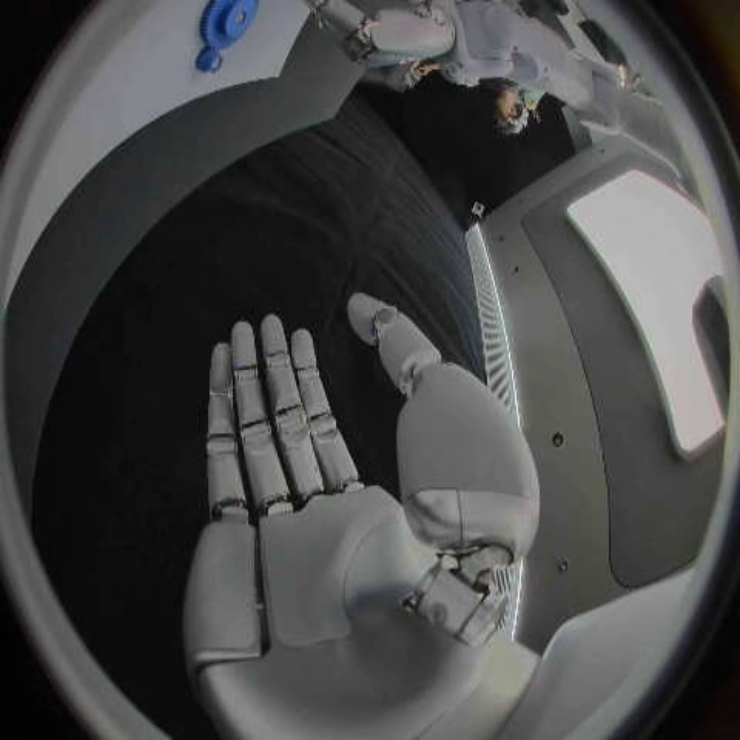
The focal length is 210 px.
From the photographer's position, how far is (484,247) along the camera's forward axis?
2.331 metres

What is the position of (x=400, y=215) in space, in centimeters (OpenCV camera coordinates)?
(25.4, -88.0, 131.3)

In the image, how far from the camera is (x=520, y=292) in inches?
66.23

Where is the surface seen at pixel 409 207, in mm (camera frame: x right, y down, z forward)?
(364, -1051, 1466)

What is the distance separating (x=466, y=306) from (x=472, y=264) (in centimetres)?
101.8

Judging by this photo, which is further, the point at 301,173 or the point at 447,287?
the point at 447,287

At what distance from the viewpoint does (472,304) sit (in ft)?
6.278

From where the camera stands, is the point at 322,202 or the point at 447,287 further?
the point at 447,287

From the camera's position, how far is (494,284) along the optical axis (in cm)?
200.3

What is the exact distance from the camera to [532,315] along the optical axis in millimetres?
1500

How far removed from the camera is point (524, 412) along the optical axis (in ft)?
4.316

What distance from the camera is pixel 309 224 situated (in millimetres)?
758

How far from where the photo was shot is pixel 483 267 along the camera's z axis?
223.6cm

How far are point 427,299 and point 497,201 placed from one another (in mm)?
2462

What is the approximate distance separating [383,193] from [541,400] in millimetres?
1689

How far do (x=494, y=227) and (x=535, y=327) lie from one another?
157.3cm

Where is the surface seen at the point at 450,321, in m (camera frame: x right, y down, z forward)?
(0.632, -0.277, 1.422)

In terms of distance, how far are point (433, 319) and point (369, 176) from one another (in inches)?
35.84

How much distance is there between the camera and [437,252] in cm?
158.3

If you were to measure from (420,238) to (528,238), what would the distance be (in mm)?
1533
